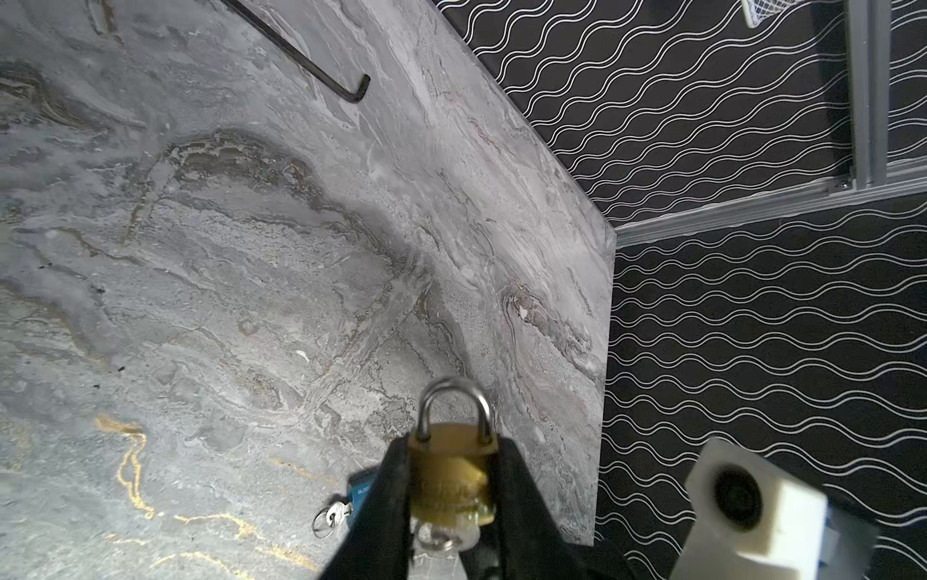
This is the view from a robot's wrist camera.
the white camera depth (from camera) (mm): 121
